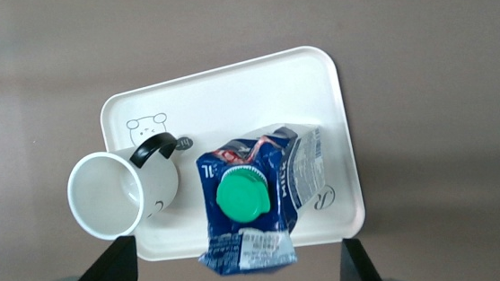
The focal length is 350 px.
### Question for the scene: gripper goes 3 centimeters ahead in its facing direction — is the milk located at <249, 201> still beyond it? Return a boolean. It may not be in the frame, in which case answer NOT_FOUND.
True

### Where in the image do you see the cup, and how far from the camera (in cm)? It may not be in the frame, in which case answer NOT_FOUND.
<115, 196>, 42.5 centimeters

